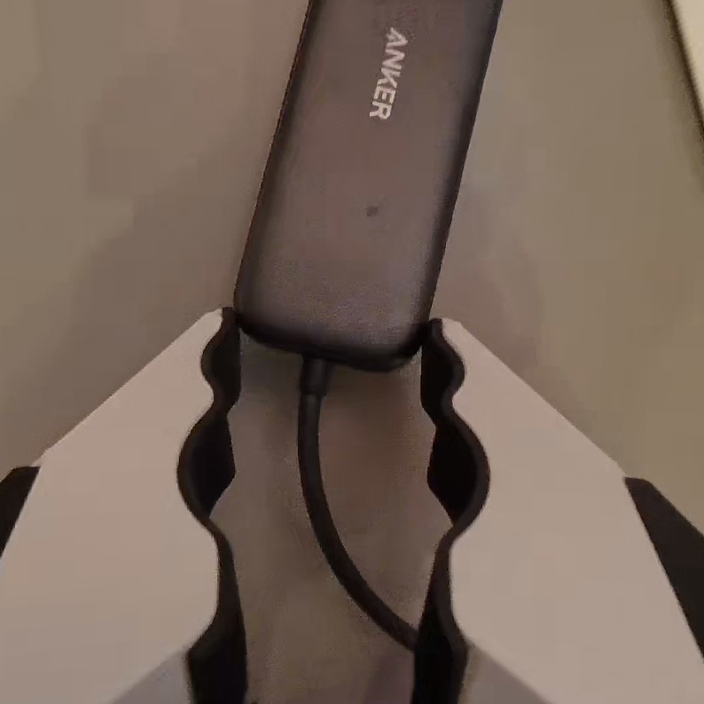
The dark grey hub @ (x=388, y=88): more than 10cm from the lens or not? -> Yep.
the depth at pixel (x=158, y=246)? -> 17.0cm, roughly.
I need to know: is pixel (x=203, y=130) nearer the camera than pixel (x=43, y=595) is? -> Nope.
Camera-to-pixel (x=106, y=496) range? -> Maybe 8.7cm.
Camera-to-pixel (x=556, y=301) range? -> Roughly 17.4cm.
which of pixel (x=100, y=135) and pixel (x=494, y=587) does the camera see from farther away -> Pixel (x=100, y=135) is more distant.
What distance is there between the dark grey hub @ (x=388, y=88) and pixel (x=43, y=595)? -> approx 11.7cm
